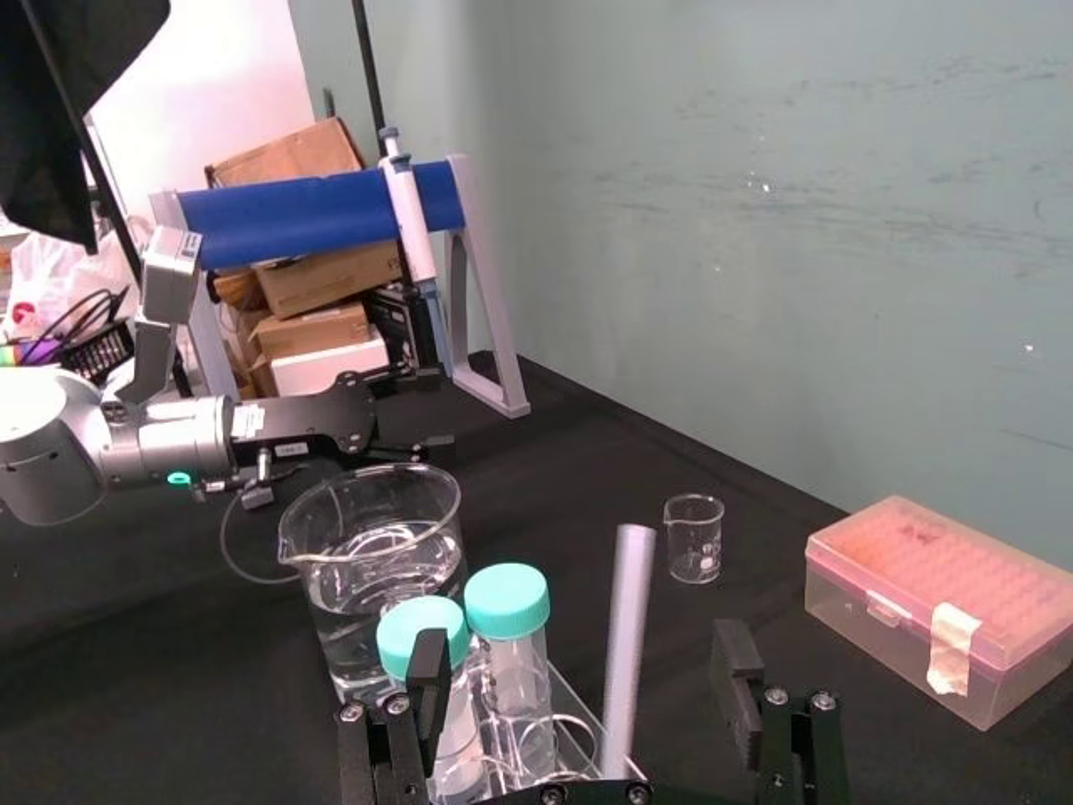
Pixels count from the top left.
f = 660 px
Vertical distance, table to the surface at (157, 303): 0.22 m
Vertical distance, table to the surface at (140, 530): 0.00 m
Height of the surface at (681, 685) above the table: 0.00 m
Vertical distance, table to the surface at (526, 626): 0.11 m
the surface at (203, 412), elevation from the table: 0.14 m
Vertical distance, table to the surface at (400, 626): 0.12 m
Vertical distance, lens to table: 0.29 m
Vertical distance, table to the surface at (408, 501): 0.10 m
